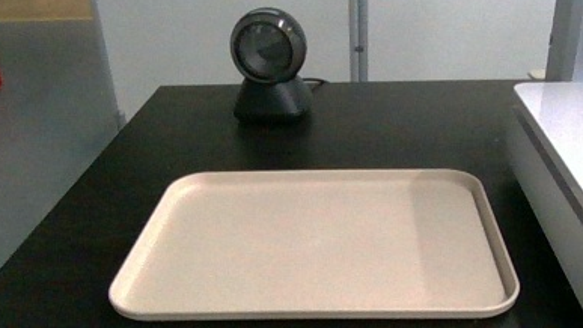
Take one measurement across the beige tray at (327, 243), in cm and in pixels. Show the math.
True span ≈ 29.9 cm
Edge pixels: (134, 246), (501, 242)
Span in the image = √((501 - 134)² + (246 - 242)²) = 367 px
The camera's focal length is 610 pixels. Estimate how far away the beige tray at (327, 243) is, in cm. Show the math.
Distance from the camera = focal length · true span / span in the image = 610 · 29.9 / 367 = 49.7 cm
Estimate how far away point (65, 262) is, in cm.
49.9
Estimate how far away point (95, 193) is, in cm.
60.6
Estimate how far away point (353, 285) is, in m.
0.46
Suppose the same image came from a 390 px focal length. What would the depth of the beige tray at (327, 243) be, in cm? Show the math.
Distance from the camera = focal length · true span / span in the image = 390 · 29.9 / 367 = 31.8 cm
